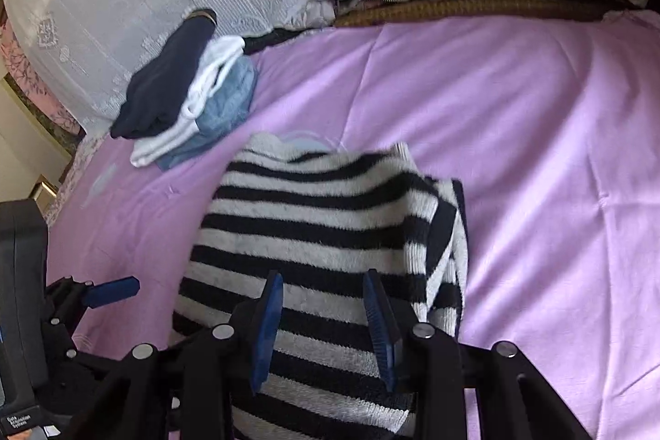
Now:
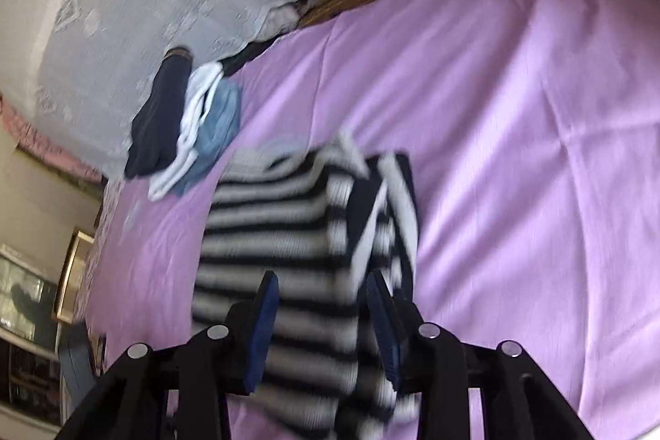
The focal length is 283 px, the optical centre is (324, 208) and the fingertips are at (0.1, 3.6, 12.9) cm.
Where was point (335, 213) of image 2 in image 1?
[416, 229]
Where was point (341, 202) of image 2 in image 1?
[427, 218]
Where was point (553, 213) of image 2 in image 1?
[589, 270]
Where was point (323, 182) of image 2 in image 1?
[394, 191]
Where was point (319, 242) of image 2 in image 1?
[375, 258]
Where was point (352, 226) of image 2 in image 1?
[430, 248]
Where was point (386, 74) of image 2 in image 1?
[437, 97]
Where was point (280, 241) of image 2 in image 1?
[314, 246]
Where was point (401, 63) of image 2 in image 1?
[455, 90]
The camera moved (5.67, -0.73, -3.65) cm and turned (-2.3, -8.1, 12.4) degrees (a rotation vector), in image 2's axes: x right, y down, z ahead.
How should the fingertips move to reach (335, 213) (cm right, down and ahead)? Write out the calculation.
Match in image 1: (416, 229)
Lens distortion: small
Corrected for the turn = (416, 229) rotated by (2.3, 8.1, -12.4) degrees = (464, 193)
Shift in x = 464 − 335 = 129 px
Pixels from centre = 464 − 324 = 140 px
Depth = (focal length × move right − pixels from centre × move ahead) / shift = (283 × 5.67 − 140 × (-3.65)) / 129 = (1604.61 − (-511)) / 129 = 2115.61 / 129 = 16.4 cm
Right of the camera = (x − centre x) × depth / focal length = (335 − 324) × 16.4 / 283 = 0.6 cm
Down from the camera = (y − centre y) × depth / focal length = (213 − 208) × 16.4 / 283 = 0.3 cm
From the fingertips = (right, down, depth) − fingertips = (0.6, 0.3, 16.4) − (0.1, 3.6, 12.9) = (0.5, -3.3, 3.5) cm
Is that point where the fingertips would close? no
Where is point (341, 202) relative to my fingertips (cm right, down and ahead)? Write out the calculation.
Match in image 1: (427, 218)
Lens distortion: small
Corrected for the turn = (427, 218) rotated by (2.3, 8.1, -12.4) degrees = (473, 179)
Shift in x = 473 − 341 = 132 px
Pixels from centre = 473 − 324 = 149 px
Depth = (focal length × move right − pixels from centre × move ahead) / shift = (283 × 5.67 − 149 × (-3.65)) / 132 = (1604.61 − (-543.85)) / 132 = 2148.46 / 132 = 16.3 cm
Right of the camera = (x − centre x) × depth / focal length = (341 − 324) × 16.3 / 283 = 1.0 cm
Down from the camera = (y − centre y) × depth / focal length = (202 − 208) × 16.3 / 283 = -0.3 cm
From the fingertips = (right, down, depth) − fingertips = (1.0, -0.3, 16.3) − (0.1, 3.6, 12.9) = (0.9, -3.9, 3.4) cm
Is that point where the fingertips would close? no
